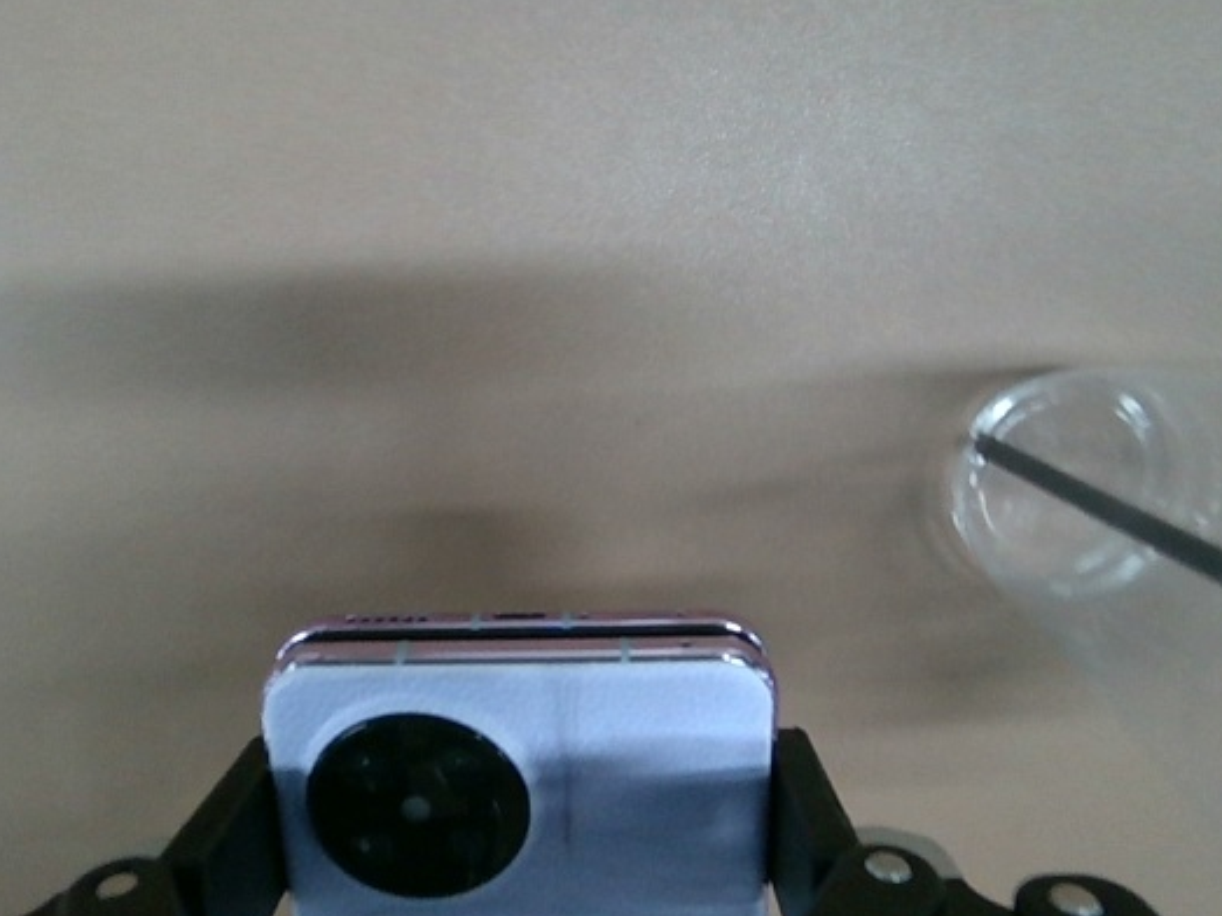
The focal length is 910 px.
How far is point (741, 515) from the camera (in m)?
0.233
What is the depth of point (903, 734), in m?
0.247
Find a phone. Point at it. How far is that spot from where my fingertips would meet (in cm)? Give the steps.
Where the fingertips would meet: at (530, 758), depth ~ 16.4 cm
Phone: at (519, 776), depth ~ 12.6 cm
Forward = object depth - fingertip depth = 12.6 - 16.4 = -3.8 cm
Right of the fingertips ~ 0.1 cm
Down from the fingertips ~ -1.1 cm
Distance = sqrt(forward**2 + right**2 + down**2) = sqrt((-3.8)**2 + 0.1**2 + (-1.1)**2) = 4.0 cm
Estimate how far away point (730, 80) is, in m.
0.211
